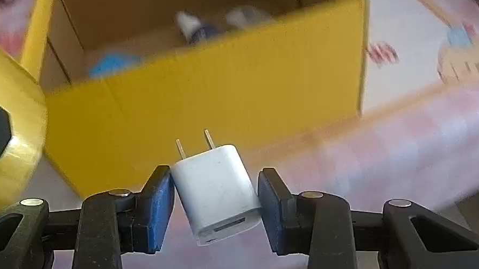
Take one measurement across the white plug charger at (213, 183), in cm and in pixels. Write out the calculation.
Actual size: about 2.3 cm
Opposite edges: (179, 197), (246, 171)
Size in the image = sqrt((246 - 179)^2 + (197 - 171)^2) = 72 px
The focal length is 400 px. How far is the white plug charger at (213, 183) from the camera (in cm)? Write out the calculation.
Depth = focal length * actual size / size in the image = 400 * 2.3 / 72 = 12.8 cm
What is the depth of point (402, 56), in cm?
35.6
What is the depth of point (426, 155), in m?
0.293
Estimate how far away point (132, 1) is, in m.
0.426
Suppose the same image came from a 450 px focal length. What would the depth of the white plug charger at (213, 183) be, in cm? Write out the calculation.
Depth = focal length * actual size / size in the image = 450 * 2.3 / 72 = 14.4 cm
